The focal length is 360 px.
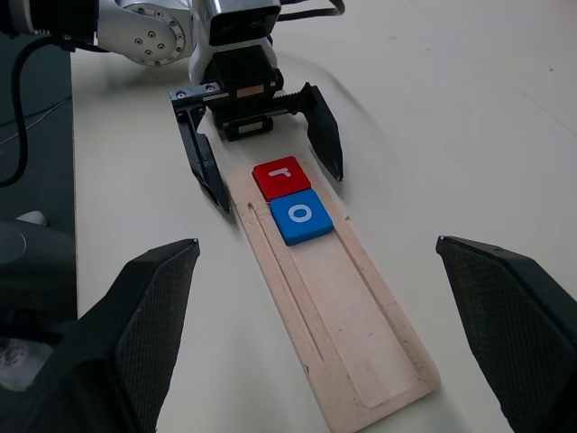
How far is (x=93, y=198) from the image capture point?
0.24 m

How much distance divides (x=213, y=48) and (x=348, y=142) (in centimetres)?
12.0

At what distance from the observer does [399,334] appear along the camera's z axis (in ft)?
0.63

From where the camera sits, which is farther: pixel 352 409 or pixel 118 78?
pixel 118 78

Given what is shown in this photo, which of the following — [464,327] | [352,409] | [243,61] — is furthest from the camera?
[243,61]

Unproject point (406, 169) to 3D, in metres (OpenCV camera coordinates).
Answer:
(0.091, -0.035, 0.265)

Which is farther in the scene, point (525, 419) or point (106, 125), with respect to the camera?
point (106, 125)

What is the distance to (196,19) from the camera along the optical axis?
230 millimetres

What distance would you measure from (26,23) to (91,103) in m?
0.07

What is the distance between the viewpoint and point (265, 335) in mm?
190

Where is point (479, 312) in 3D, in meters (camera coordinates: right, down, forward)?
(0.046, 0.023, 0.083)

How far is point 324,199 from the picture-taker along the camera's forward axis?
240 mm

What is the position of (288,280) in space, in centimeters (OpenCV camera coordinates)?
(0.3, 3.7, 20.3)

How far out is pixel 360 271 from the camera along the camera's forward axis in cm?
21.1

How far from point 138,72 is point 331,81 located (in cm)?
18.0

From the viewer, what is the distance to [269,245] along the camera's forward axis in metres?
0.21

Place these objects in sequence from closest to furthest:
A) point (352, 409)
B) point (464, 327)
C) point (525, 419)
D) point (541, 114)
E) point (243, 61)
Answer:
1. point (525, 419)
2. point (464, 327)
3. point (352, 409)
4. point (243, 61)
5. point (541, 114)

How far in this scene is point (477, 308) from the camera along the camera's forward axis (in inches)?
3.30

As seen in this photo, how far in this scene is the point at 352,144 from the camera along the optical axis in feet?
0.91

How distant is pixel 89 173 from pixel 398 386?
0.787 feet

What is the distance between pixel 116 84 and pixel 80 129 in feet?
0.21

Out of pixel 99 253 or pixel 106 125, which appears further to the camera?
pixel 106 125

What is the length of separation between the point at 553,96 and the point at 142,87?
38.4cm
